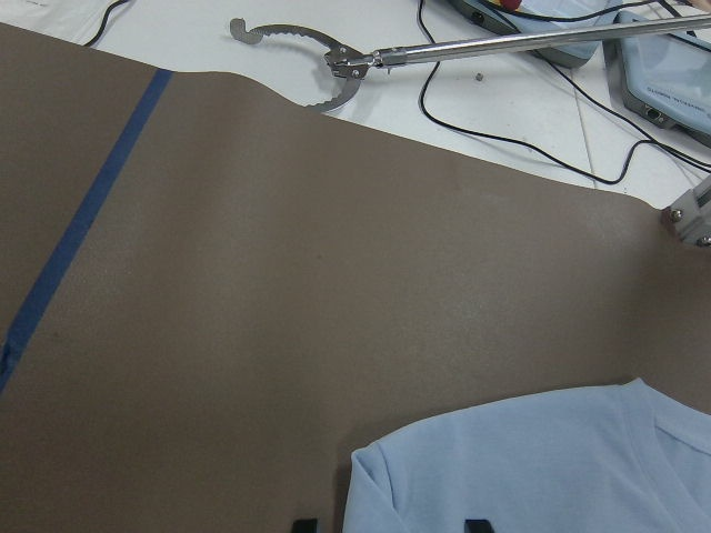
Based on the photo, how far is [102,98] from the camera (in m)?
0.308

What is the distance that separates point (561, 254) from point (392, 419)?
166 mm

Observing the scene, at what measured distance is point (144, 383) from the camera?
22.5 centimetres

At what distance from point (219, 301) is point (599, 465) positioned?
20.7cm

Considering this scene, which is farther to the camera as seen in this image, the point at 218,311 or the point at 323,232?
the point at 323,232

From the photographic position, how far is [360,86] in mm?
550

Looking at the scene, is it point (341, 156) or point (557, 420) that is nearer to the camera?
point (557, 420)

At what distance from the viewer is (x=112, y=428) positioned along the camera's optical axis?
212mm

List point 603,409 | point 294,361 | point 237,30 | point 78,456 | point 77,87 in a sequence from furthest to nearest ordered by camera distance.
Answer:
point 237,30 → point 77,87 → point 603,409 → point 294,361 → point 78,456

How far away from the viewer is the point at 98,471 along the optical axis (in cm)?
20.2

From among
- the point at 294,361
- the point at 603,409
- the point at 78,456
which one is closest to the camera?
the point at 78,456

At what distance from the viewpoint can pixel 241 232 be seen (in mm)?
281

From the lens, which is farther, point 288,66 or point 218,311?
point 288,66

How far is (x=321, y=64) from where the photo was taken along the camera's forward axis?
550mm

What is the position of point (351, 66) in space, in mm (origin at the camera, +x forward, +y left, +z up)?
(525, 5, 207)

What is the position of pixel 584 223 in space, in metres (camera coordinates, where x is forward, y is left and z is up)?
(0.355, -0.157, 0.032)

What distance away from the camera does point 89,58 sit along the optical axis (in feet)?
1.063

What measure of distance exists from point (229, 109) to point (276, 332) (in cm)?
15.6

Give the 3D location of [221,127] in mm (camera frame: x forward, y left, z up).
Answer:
(318, 83, 88)

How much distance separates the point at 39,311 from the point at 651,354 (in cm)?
32.8

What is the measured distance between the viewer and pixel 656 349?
1.020 feet

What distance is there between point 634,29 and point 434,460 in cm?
65.4

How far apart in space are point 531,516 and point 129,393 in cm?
18.8
